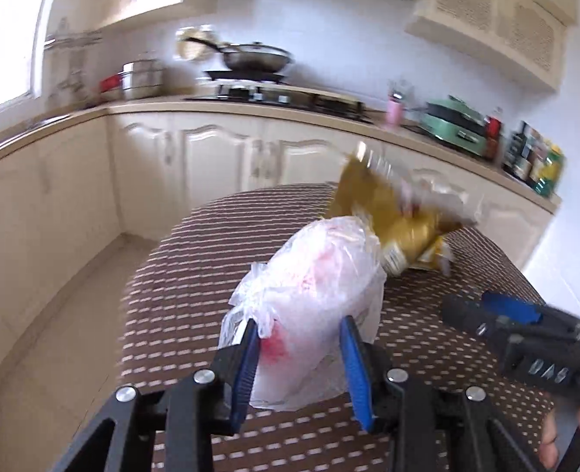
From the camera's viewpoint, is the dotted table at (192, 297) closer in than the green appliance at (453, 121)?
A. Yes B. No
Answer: A. Yes
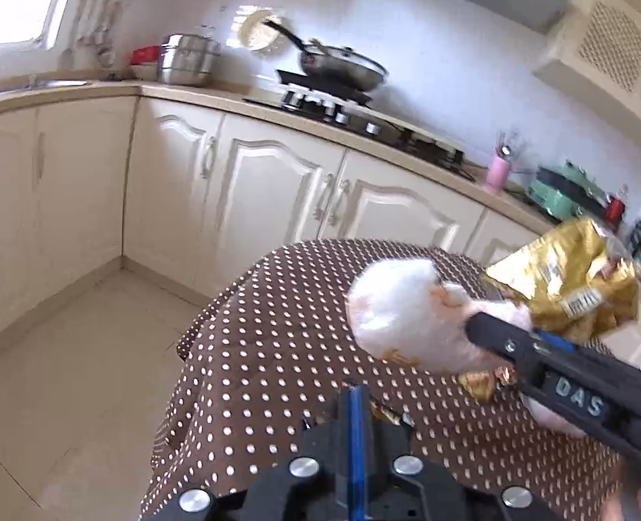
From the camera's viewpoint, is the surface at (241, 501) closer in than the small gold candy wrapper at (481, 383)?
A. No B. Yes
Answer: B. Yes
